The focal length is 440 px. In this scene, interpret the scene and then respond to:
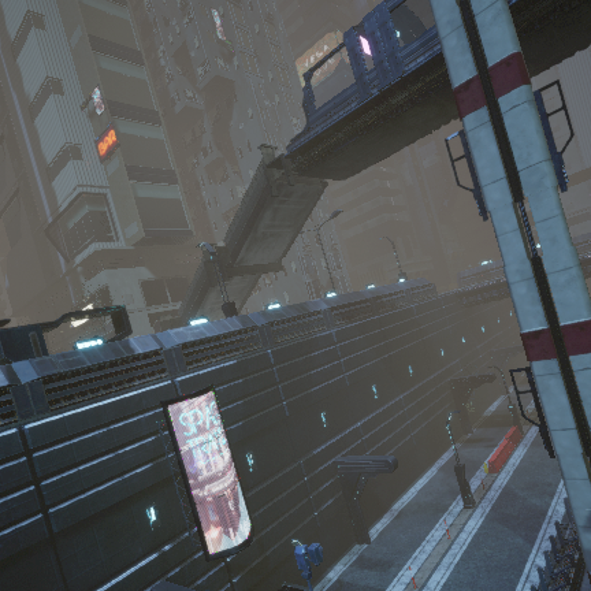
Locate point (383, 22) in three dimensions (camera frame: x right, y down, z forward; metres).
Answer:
(3.48, -10.94, 19.54)

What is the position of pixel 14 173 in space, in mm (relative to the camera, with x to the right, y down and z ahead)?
(-30060, -12873, 46325)

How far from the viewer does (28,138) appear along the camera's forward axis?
4318cm

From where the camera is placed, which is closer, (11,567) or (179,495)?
(11,567)

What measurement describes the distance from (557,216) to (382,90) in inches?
342

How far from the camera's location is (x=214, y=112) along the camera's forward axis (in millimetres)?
55822

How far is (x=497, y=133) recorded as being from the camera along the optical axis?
1611 cm

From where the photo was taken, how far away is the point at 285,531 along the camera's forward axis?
782 inches

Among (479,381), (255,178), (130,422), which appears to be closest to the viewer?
(130,422)

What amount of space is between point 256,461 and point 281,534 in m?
3.62

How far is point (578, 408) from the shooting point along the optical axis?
1524cm

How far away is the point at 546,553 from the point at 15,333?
2269 centimetres

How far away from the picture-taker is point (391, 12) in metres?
21.2

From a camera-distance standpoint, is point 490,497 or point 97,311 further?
point 490,497

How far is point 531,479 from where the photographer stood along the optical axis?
2643cm

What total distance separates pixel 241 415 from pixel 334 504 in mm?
8090

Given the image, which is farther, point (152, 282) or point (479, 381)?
point (152, 282)

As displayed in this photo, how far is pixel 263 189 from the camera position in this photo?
25.0 metres

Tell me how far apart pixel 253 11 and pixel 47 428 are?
59.1 metres

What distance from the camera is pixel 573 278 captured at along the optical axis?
15189 millimetres

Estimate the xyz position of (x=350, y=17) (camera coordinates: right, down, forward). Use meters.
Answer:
(9.05, -47.11, 82.10)

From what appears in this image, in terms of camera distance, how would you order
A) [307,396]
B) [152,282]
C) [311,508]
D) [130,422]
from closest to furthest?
[130,422], [311,508], [307,396], [152,282]

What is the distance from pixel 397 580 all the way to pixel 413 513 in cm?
660
